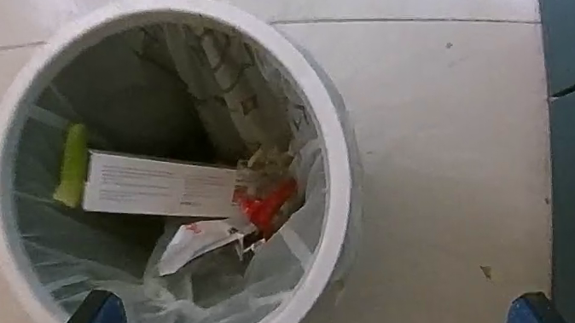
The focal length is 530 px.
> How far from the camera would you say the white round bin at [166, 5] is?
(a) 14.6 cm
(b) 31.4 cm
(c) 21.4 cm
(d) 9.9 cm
b
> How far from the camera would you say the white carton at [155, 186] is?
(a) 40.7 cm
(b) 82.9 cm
a
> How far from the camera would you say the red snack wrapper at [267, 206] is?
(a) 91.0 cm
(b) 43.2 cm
b
